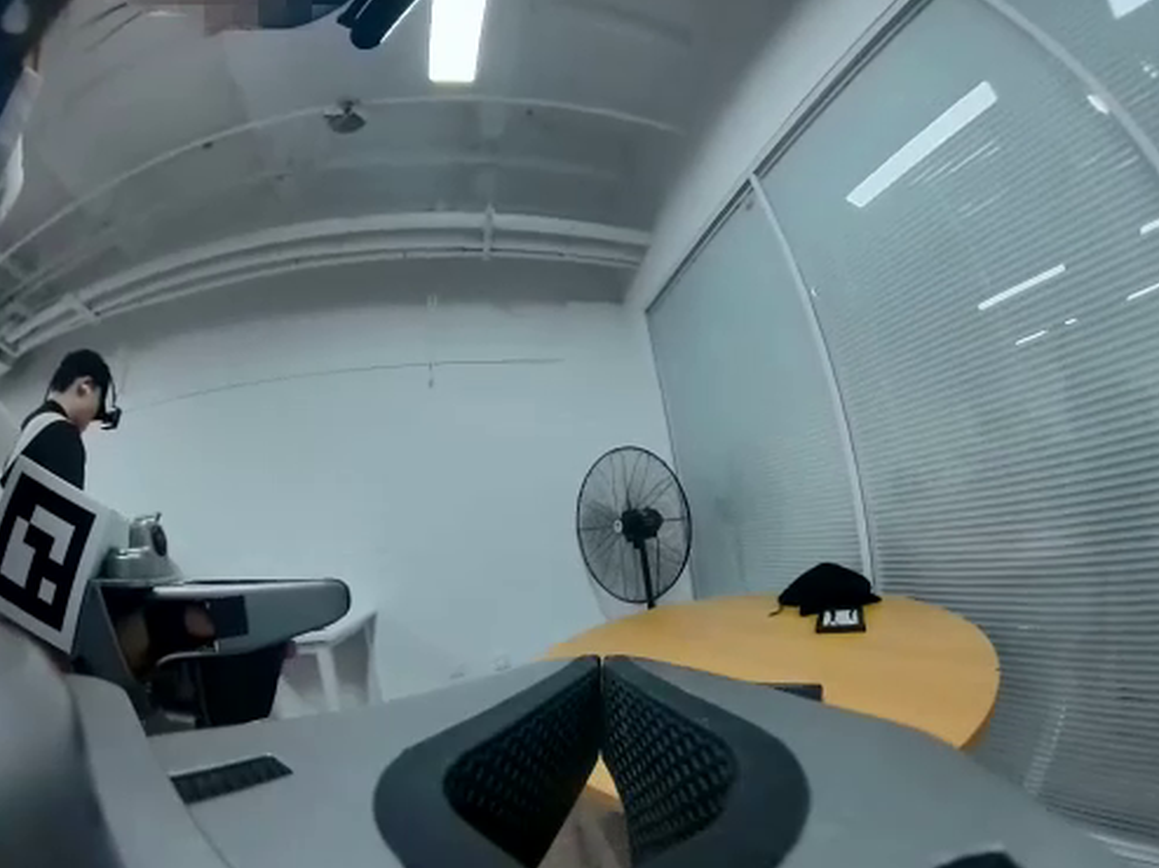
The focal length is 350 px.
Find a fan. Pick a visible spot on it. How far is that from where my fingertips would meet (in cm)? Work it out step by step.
Where the fingertips would meet: at (592, 640), depth ≈ 10.7 cm
Fan: at (632, 505), depth ≈ 173.7 cm
Forward = object depth − fingertip depth = 173.7 − 10.7 = 163.0 cm
Right of the fingertips ≈ 9.6 cm
Down from the fingertips ≈ 10.7 cm
Total distance = √(forward² + right² + down²) = √(163.0² + 9.6² + 10.7²) = 163.6 cm
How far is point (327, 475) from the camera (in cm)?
159.0
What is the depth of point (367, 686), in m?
1.42
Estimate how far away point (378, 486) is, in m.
1.67
